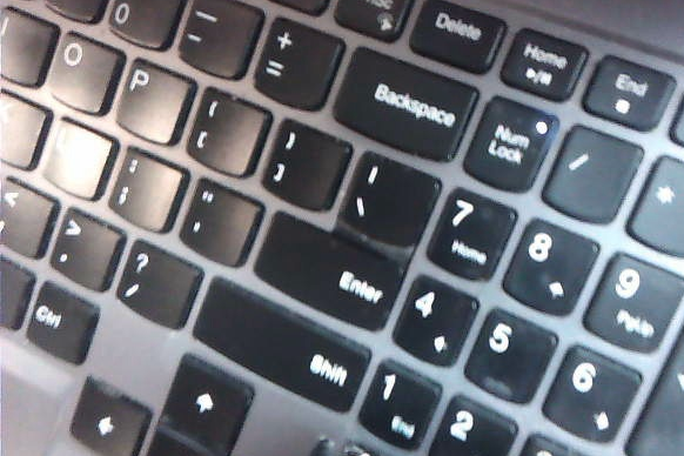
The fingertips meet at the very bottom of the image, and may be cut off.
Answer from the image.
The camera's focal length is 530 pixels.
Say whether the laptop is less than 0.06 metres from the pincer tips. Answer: yep
